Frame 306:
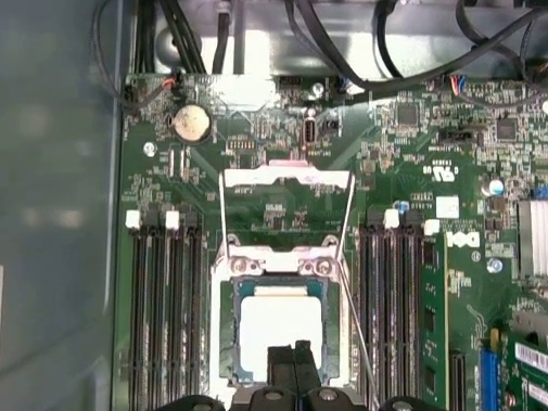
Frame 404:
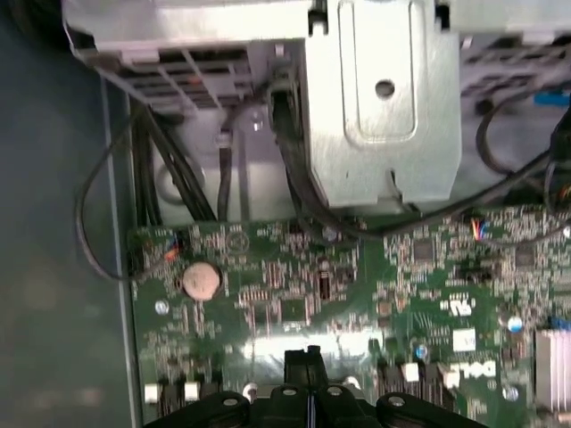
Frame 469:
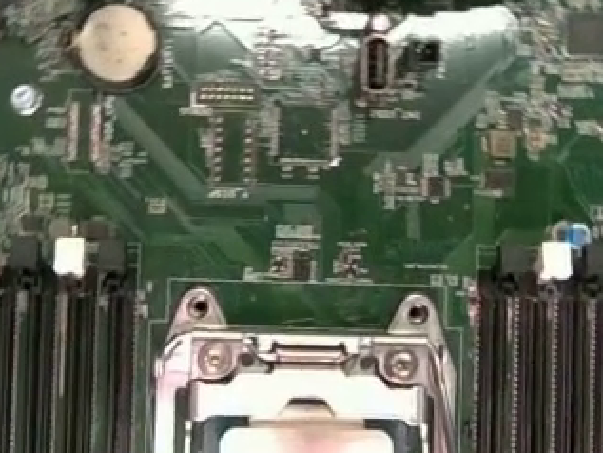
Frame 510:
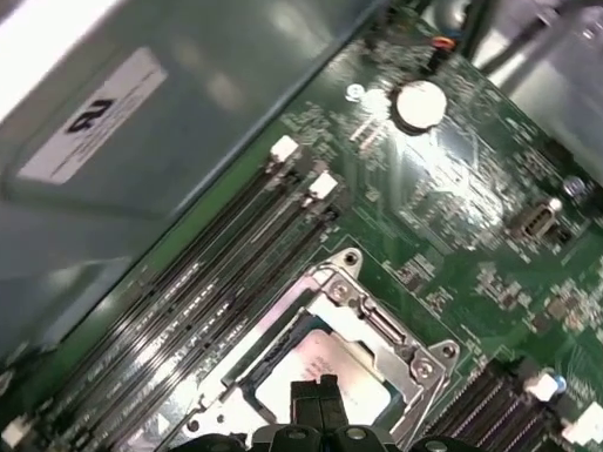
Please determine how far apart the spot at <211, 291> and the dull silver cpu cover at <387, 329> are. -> ~7.3 cm
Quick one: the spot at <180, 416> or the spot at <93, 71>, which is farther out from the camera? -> the spot at <180, 416>
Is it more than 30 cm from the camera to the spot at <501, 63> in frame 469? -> nope
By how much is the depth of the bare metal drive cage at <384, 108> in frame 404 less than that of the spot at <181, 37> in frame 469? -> 8.5 cm
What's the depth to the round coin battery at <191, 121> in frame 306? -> ~23.6 cm
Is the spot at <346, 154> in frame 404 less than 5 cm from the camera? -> nope
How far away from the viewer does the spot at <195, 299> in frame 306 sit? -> ~23.6 cm
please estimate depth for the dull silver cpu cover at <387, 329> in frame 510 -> ~18.8 cm
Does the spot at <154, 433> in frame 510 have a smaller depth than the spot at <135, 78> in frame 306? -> yep
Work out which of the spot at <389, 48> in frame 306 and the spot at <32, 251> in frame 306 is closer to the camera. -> the spot at <32, 251> in frame 306
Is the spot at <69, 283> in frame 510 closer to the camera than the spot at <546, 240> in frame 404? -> yep
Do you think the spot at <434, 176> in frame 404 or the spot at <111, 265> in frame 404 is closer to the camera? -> the spot at <434, 176> in frame 404
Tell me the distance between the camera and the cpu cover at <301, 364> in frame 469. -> ~18.8 cm
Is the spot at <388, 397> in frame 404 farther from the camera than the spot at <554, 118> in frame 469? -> nope
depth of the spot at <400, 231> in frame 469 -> ~19.6 cm
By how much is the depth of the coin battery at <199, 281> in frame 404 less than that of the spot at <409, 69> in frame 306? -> 7.3 cm
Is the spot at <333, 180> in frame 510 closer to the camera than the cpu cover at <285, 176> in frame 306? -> yep
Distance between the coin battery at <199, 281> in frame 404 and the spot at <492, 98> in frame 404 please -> ~19.3 cm
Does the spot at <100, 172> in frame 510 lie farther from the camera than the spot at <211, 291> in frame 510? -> nope
